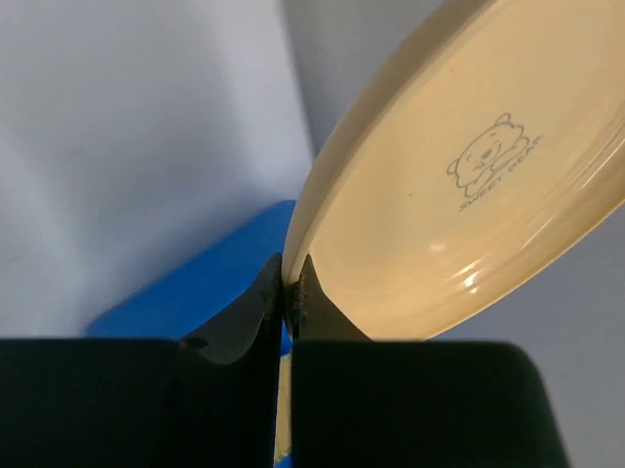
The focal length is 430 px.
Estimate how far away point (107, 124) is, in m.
0.40
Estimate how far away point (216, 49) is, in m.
0.47
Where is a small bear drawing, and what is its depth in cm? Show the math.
Location: (491, 156)
Opposite edges: (457, 183), (520, 125)
Span in pixels = √((520 − 457)² + (183 − 125)²) = 86 px
Real span ≈ 3.2 cm
Distance = focal length × real span ÷ span in pixels = 430 × 3.2 ÷ 86 = 16.0 cm
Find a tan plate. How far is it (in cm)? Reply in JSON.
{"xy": [503, 77], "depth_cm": 13.8}
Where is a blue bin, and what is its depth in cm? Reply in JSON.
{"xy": [204, 289], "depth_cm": 42.3}
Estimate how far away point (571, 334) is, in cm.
49.2
